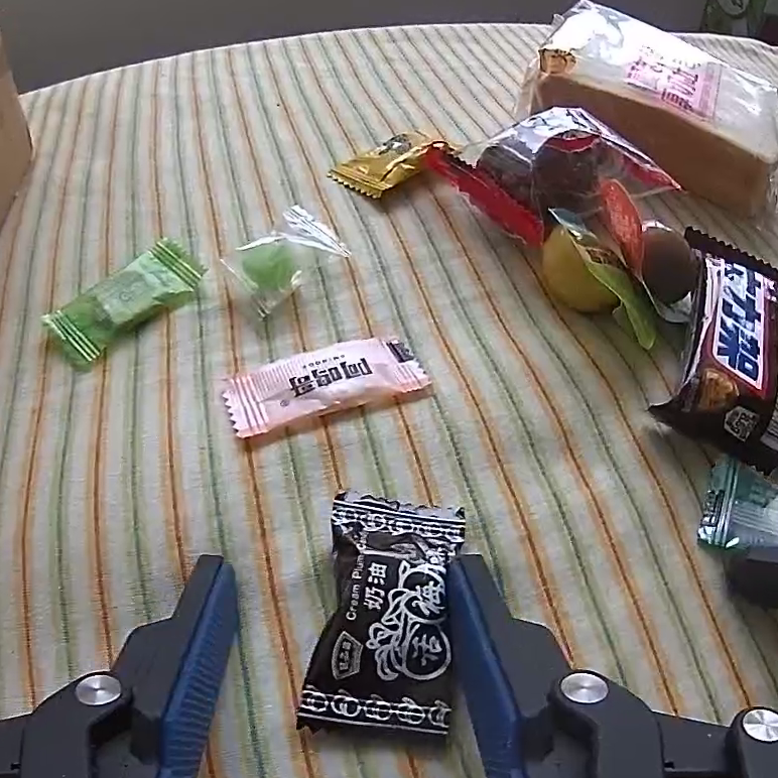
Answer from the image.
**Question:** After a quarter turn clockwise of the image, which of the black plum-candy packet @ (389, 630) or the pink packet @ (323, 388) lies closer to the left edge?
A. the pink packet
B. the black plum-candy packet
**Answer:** B. the black plum-candy packet

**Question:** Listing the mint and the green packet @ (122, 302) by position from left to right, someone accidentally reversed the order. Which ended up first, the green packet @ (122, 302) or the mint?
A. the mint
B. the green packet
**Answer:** A. the mint

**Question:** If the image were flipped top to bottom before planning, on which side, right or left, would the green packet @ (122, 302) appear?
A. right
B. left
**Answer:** B. left

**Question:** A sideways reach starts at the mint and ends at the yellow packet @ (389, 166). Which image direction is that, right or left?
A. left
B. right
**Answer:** A. left

